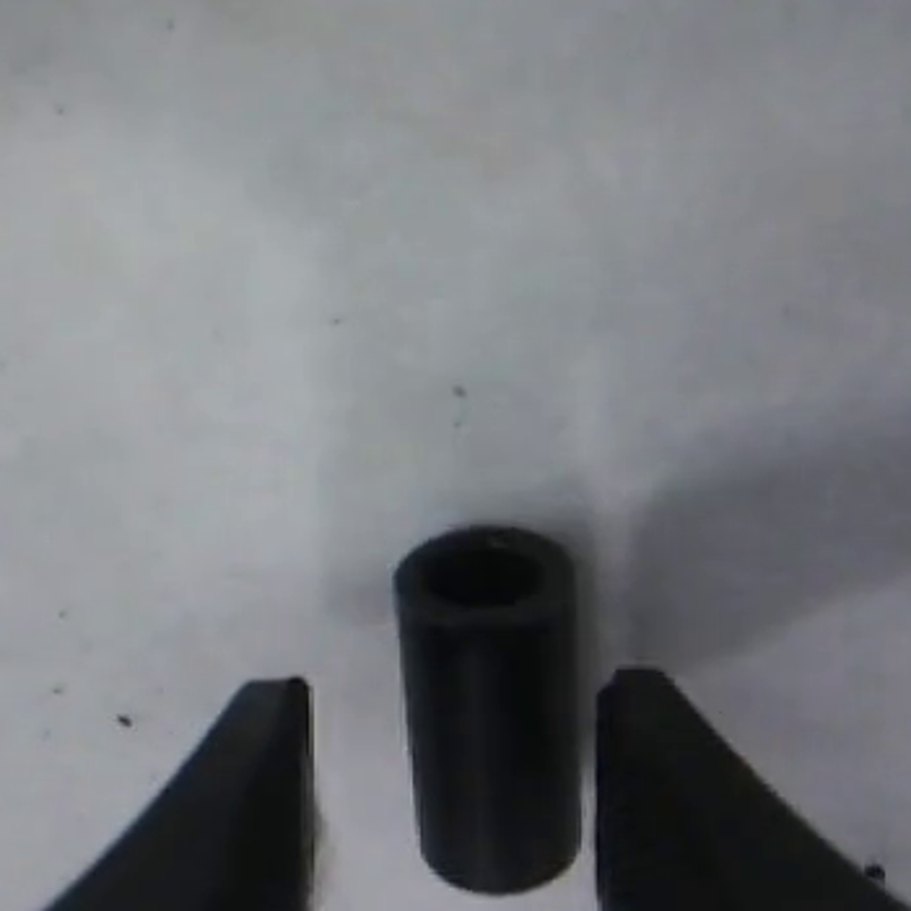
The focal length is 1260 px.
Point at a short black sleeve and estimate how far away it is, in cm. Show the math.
Position in the image: (497, 738)
Edge pixels: (482, 524), (518, 891)
Apparent span = √((518 − 482)² + (891 − 524)²) = 369 px
Real span ≈ 3.8 cm
Depth = focal length × real span ÷ apparent span = 1260 × 3.8 ÷ 369 = 13.0 cm
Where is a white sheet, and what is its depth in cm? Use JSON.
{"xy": [842, 232], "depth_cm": 11.4}
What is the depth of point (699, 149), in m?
0.113
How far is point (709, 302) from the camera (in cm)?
11.9
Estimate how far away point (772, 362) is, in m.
0.120
